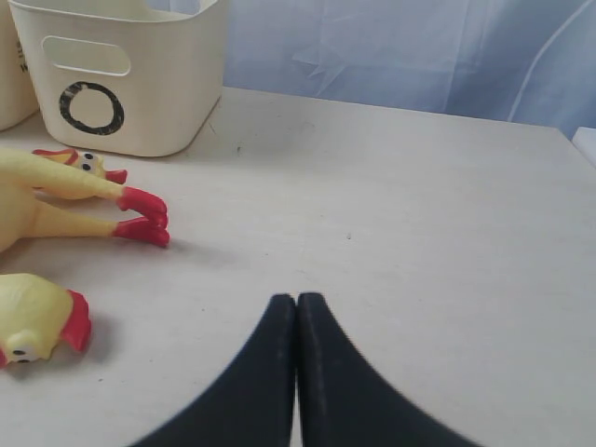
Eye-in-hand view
Operator: The gripper tips — how far from the small rubber chicken near (42,314)? Tell me briefly.
Robot: My estimate: 22.1 centimeters.
